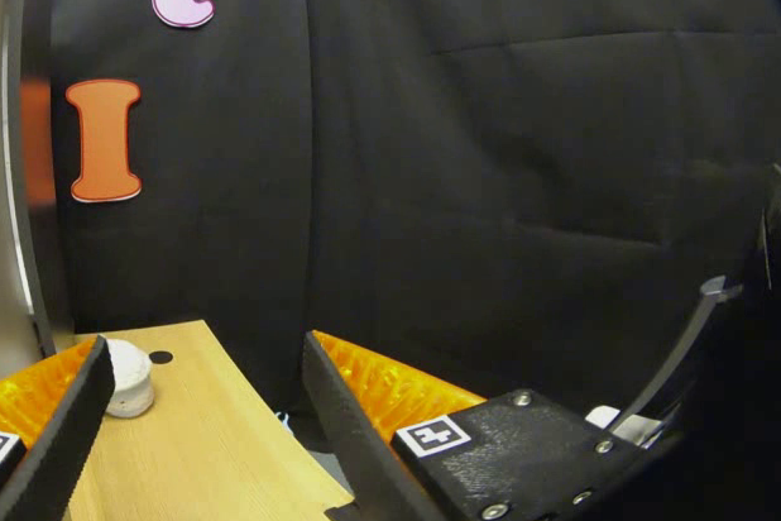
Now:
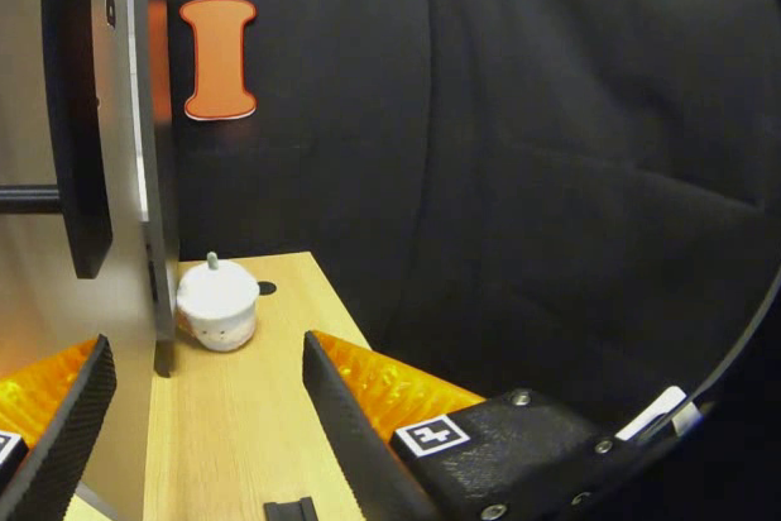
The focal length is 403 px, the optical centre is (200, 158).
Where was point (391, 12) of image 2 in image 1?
[273, 86]
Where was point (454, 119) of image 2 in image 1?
[336, 186]
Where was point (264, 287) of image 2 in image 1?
[160, 357]
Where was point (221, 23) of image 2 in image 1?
[106, 105]
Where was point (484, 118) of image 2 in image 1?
[366, 185]
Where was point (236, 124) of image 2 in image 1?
[122, 205]
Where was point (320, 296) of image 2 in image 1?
[215, 361]
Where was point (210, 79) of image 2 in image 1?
[95, 161]
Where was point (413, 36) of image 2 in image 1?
[296, 108]
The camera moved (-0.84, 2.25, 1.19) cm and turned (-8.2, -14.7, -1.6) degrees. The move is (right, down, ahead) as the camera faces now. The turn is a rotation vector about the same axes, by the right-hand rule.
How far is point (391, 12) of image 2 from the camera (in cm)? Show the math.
Same point in image 1: (273, 86)
Lens distortion: too large to triangulate
Depth ~ 27.8 cm
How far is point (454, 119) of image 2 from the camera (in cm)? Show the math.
Same point in image 1: (336, 186)
Lens distortion: too large to triangulate
Depth ~ 27.8 cm
